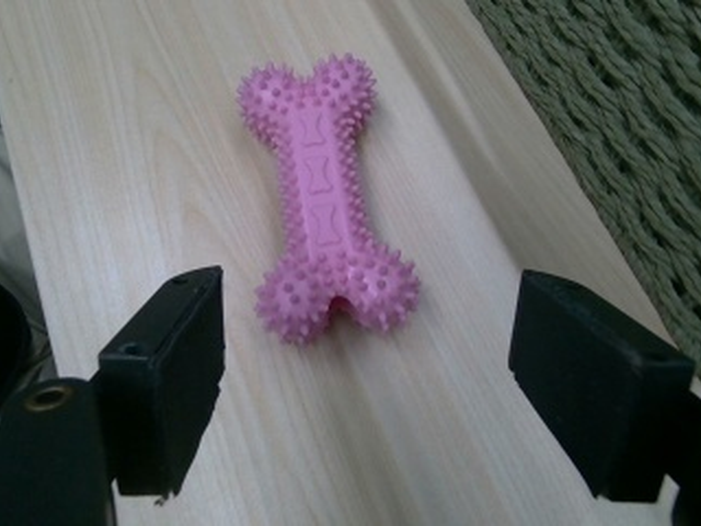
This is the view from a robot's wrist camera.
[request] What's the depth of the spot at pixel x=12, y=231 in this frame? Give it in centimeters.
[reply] 29.4 centimeters
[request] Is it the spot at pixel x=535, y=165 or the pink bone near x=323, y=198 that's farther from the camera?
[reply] the spot at pixel x=535, y=165
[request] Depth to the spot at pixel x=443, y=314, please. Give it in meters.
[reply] 0.190 meters
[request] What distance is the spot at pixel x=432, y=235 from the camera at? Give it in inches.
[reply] 7.9 inches
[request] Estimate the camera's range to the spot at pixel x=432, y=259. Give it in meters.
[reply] 0.197 meters
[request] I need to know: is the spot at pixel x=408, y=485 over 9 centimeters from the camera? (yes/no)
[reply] yes
